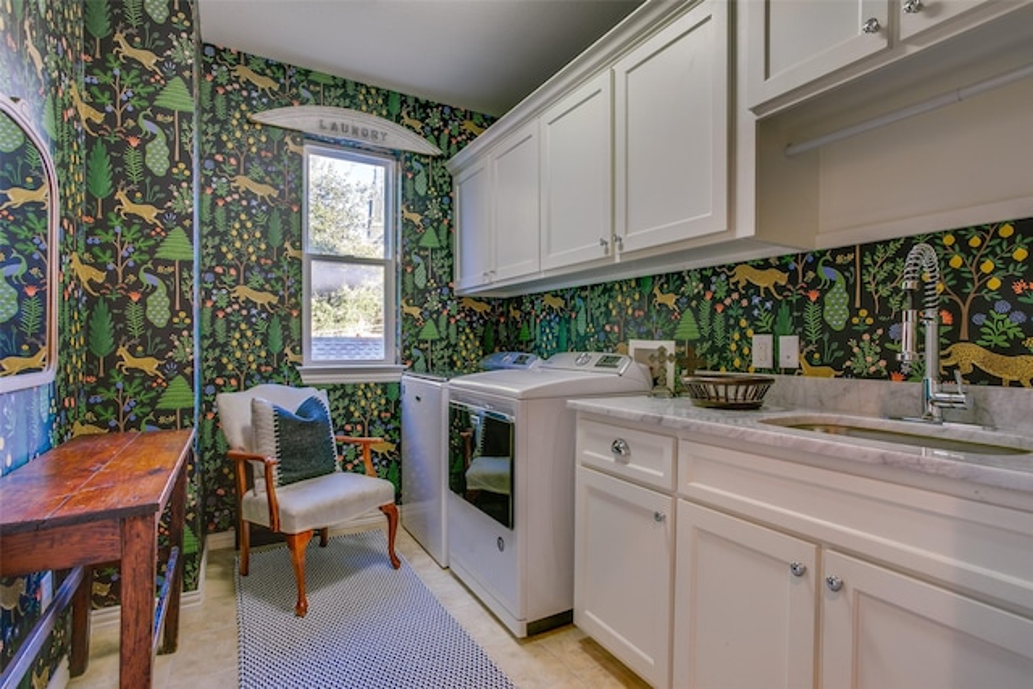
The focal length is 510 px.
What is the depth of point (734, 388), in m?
1.682
